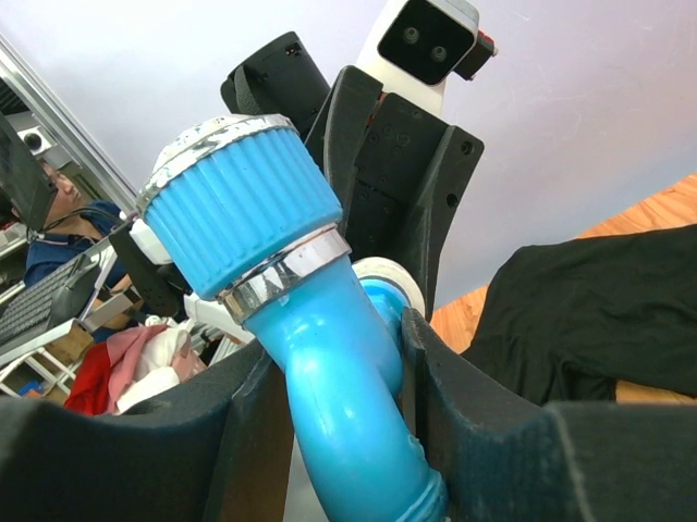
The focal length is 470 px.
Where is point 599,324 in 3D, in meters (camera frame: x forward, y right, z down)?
(0.518, 0.286, 0.073)

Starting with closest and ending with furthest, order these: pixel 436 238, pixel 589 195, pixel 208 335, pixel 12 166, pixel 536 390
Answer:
pixel 436 238, pixel 536 390, pixel 12 166, pixel 589 195, pixel 208 335

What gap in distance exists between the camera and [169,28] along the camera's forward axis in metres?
0.687

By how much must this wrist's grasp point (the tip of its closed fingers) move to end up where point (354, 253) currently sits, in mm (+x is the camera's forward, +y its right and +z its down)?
(113, 3, -23)

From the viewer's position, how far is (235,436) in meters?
0.076

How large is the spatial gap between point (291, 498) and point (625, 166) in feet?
2.309

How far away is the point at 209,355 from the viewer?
1299 mm

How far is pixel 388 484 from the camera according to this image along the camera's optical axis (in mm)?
82

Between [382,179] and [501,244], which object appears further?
[501,244]

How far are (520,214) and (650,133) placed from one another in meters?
0.230

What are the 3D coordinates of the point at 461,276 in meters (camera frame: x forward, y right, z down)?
(0.822, 0.201, 0.028)

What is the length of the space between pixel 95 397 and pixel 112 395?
1.23 inches

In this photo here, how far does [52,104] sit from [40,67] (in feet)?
0.187

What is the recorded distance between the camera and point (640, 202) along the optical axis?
0.687 metres

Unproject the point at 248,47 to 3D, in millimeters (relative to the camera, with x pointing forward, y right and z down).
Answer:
(690, -145, -314)

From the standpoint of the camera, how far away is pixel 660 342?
45.0 cm

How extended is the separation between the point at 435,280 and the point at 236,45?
1.994 ft

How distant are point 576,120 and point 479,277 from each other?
11.78 inches

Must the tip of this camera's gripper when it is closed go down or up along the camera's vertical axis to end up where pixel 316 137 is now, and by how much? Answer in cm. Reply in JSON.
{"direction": "up", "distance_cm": 8.3}

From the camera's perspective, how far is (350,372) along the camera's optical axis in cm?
9.1

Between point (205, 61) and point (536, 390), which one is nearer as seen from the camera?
point (536, 390)

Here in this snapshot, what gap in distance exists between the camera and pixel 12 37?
707 mm

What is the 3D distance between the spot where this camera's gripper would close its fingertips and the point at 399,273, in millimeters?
55

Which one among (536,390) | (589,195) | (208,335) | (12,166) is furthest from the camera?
(208,335)

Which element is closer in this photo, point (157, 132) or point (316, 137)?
point (316, 137)

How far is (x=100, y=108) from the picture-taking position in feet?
2.428

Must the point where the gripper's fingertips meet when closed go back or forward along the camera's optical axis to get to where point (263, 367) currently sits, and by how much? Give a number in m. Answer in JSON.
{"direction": "back", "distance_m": 0.051}
